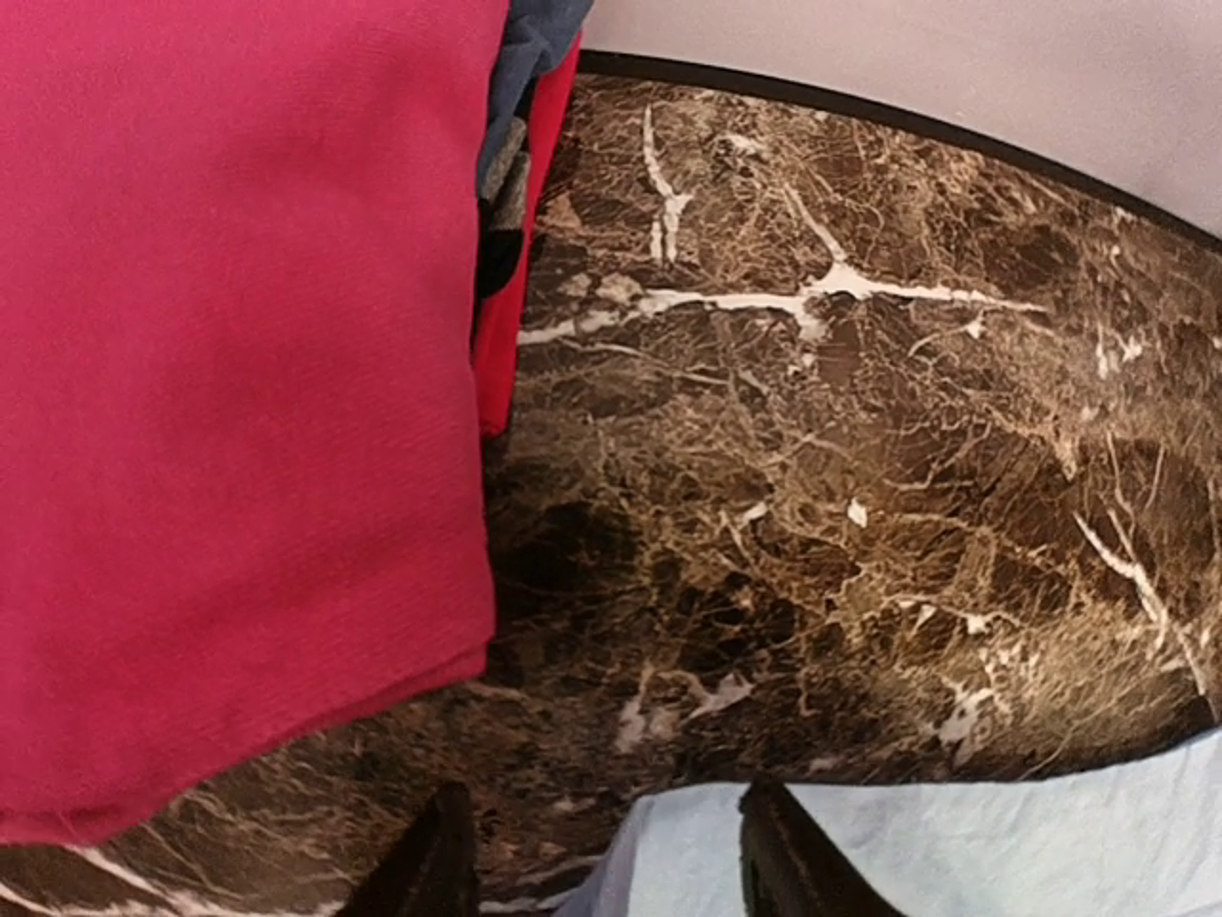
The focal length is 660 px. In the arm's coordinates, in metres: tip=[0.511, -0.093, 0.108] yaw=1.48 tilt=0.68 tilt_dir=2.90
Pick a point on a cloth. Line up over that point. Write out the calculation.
Cloth: pixel (243, 545)
Spot straight below the gripper: (571, 728)
Offset right in the image ~ -0.056 m
Offset up in the image ~ 0.039 m
Image right, in the arm's axes = (cos(yaw), sin(yaw)) = (cos(1.48), sin(1.48)) = (0.091, 0.996)
Image up, in the arm's axes = (-sin(yaw), cos(yaw)) = (-0.996, 0.091)
Move = offset right * image right + offset up * image up = -0.056 * (0.091, 0.996) + 0.039 * (-0.996, 0.091) = (-0.044, -0.052) m
New position = tip + move = (0.511, -0.093) + (-0.044, -0.052) = (0.467, -0.145) m
Distance to move = sqrt((-0.044)**2 + (-0.052)**2) = 0.068 m
Lined up before the move (within 0.02 m)? 0.068 >= 0.02, so no
